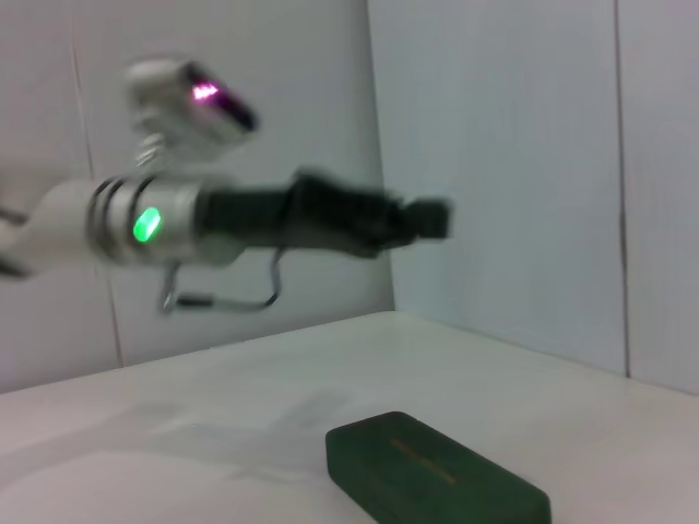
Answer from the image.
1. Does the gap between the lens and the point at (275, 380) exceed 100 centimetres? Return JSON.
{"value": false}
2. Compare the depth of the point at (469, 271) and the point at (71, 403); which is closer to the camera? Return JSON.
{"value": "point at (71, 403)"}
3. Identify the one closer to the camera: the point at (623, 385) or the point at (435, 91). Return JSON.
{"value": "point at (623, 385)"}
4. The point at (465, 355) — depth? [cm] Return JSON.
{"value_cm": 72.7}
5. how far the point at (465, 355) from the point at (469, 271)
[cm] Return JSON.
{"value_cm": 12.2}
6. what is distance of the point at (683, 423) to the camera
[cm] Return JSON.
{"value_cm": 52.6}
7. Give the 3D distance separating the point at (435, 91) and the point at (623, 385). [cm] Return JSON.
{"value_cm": 40.8}
